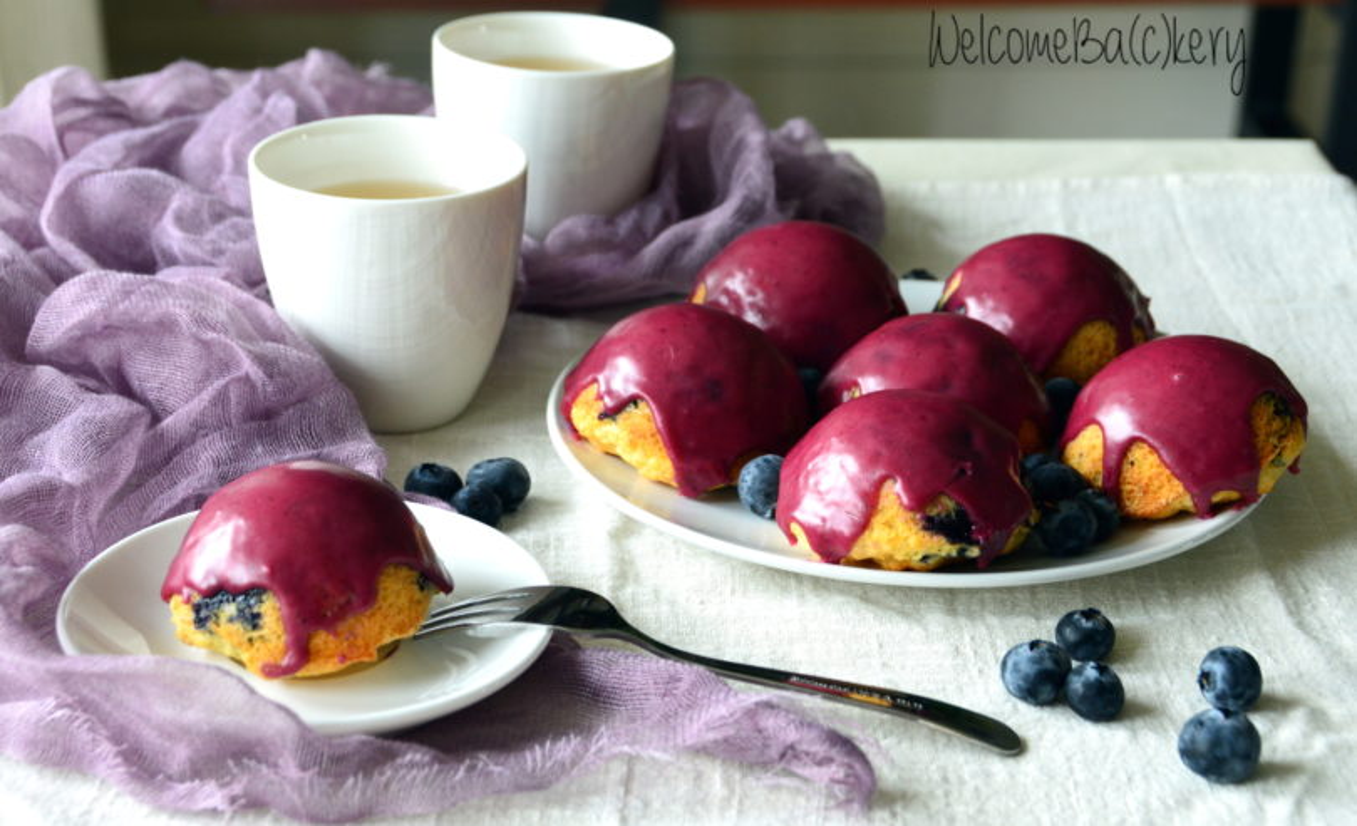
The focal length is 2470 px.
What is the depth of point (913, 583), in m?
0.62
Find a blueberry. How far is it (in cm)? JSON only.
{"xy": [1220, 746], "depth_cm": 56.8}
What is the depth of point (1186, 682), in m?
0.61
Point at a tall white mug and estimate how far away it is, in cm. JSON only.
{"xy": [391, 253], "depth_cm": 71.3}
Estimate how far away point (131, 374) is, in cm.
71.7
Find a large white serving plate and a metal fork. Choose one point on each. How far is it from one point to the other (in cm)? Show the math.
Large white serving plate: pixel (778, 553), depth ≈ 64.0 cm
Metal fork: pixel (610, 625), depth ≈ 61.2 cm
Offset in the image plane ≈ 4.6 cm
Depth offset = 64.0 − 61.2 = 2.8 cm
Total distance = √(offset in the image plane² + depth offset²) = √(4.6² + 2.8²) = 5.4 cm
